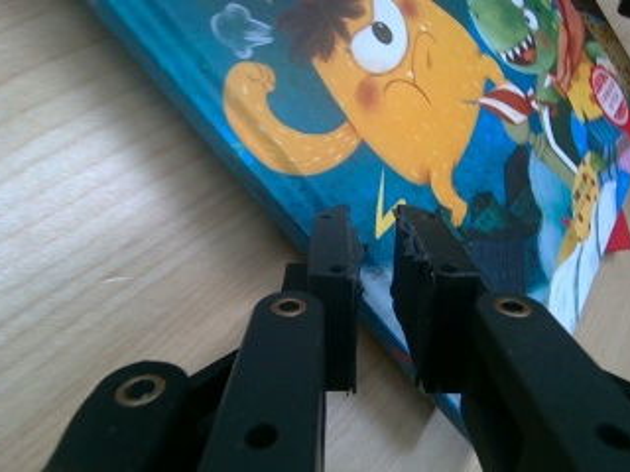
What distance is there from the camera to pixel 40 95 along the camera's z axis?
4.54 inches

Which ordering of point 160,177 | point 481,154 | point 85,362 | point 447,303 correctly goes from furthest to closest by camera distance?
point 481,154, point 160,177, point 85,362, point 447,303

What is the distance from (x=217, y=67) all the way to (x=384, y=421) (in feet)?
0.393

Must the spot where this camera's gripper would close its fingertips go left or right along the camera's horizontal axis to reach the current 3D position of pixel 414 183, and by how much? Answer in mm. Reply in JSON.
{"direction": "right", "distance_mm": 24}

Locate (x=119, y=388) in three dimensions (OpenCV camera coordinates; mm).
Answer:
(-26, 20, 58)

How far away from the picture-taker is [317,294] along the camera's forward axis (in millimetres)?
78

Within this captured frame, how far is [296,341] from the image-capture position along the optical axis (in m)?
0.064

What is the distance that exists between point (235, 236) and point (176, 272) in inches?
0.80

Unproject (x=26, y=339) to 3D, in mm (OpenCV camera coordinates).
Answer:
(-66, 24, 100)

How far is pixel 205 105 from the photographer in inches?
4.48

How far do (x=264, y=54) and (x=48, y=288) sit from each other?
0.297 ft

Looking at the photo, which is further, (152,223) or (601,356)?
(601,356)

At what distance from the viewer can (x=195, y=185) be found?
12.9cm

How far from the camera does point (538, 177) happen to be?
0.203 meters

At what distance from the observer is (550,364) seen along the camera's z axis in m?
0.059

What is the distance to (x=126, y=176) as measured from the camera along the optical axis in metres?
0.120

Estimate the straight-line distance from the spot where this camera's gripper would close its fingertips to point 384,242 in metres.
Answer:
0.031

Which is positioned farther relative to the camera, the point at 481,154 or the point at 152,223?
the point at 481,154

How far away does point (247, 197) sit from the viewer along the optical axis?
0.434 ft

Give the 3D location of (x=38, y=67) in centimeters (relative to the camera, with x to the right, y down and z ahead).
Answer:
(-7.4, -4.5, 11.7)

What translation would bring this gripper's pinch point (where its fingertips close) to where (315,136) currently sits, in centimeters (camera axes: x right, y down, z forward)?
(-1.4, -3.4, 2.8)

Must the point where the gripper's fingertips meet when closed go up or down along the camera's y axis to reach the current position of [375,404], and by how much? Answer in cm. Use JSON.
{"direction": "down", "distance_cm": 5.3}

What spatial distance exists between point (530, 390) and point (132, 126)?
119 millimetres

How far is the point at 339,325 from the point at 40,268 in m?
0.076

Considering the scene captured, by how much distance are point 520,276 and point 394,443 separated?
0.294 feet

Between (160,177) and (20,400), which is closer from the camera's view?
(20,400)

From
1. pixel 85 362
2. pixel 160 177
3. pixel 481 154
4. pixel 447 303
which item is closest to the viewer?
pixel 447 303
